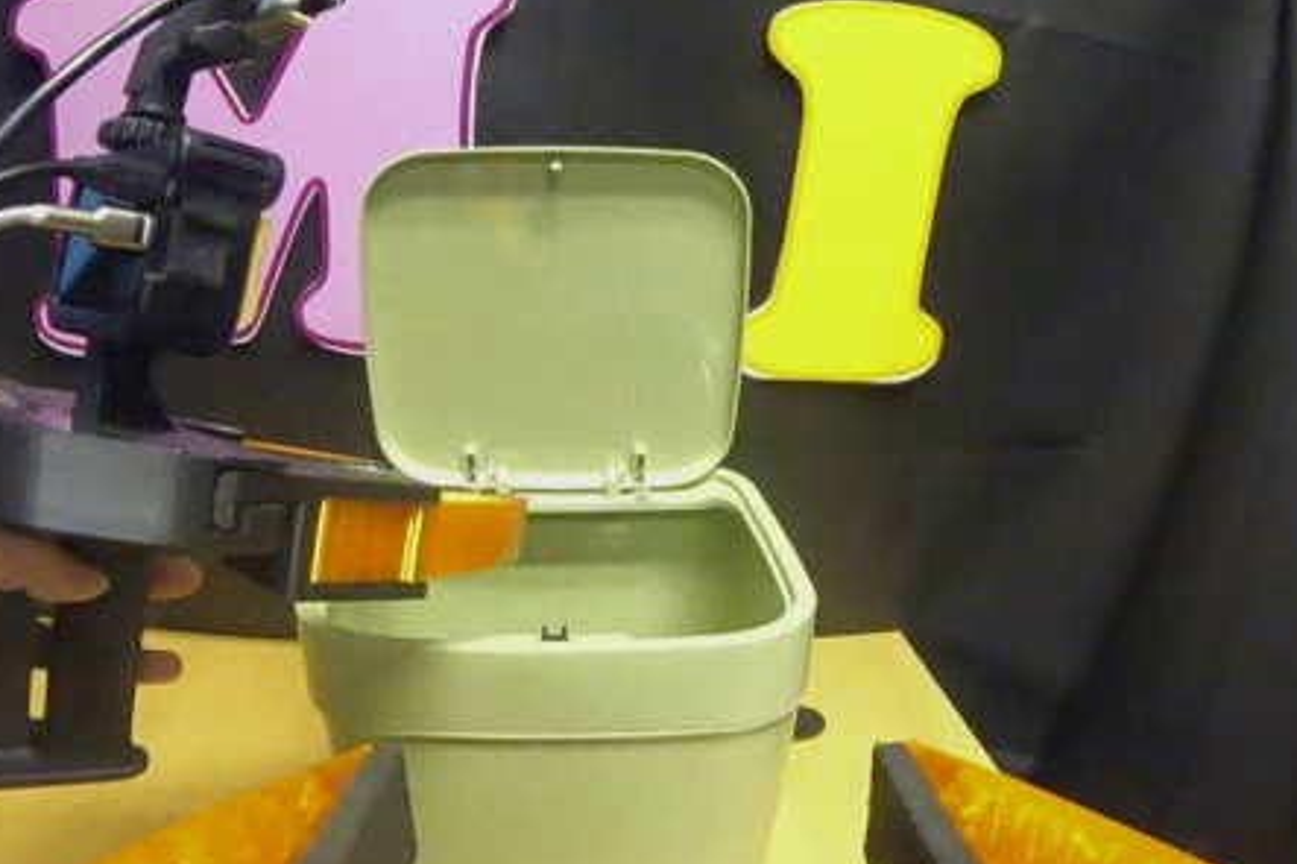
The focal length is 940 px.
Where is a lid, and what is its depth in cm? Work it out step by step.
Location: (551, 253)
Endpoints: (364, 319), (742, 319)
Apparent size = 742 − 364 = 378 px
True size ≈ 19.0 cm
Depth = focal length × true size ÷ apparent size = 940 × 19.0 ÷ 378 = 47.2 cm
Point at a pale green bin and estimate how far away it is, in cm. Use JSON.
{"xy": [578, 683], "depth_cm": 29.9}
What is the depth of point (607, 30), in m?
0.558
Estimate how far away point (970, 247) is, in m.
0.633
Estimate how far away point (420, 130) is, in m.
0.565
